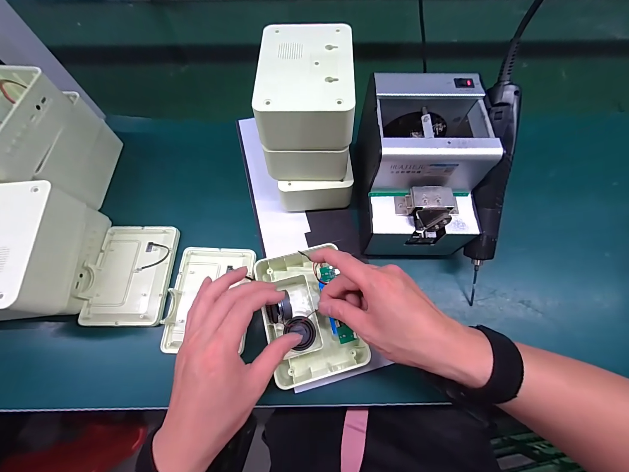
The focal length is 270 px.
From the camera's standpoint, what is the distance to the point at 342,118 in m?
0.263

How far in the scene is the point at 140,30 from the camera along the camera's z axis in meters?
0.683

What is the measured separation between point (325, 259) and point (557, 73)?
0.652 meters

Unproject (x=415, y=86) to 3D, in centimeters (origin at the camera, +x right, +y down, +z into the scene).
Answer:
(11.5, -17.1, 30.3)

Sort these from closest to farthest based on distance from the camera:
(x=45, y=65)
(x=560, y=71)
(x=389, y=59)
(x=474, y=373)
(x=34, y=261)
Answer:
1. (x=474, y=373)
2. (x=34, y=261)
3. (x=45, y=65)
4. (x=560, y=71)
5. (x=389, y=59)

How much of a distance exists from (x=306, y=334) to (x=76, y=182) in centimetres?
37.3

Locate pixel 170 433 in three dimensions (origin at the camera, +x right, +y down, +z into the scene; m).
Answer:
(-0.114, 0.157, 0.211)

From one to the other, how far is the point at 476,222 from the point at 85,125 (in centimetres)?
53.0

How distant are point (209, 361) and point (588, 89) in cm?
79.4

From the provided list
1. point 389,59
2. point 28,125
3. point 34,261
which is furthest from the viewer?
point 389,59

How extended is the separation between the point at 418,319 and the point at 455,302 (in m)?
0.165

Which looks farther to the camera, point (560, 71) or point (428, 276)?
point (560, 71)

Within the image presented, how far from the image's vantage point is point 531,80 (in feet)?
1.735

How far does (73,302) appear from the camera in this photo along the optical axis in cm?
32.5

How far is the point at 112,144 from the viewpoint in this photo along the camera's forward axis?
423 millimetres

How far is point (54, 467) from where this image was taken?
26.30 inches

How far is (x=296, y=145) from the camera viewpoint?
29.1 cm

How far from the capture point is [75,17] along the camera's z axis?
1.955 feet

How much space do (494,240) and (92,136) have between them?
0.564 m

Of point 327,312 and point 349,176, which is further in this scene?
point 349,176

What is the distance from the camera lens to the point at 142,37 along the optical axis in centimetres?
68.9

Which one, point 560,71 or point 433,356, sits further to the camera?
point 560,71

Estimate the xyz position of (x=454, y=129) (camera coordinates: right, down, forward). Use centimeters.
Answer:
(17.9, -13.5, 33.8)
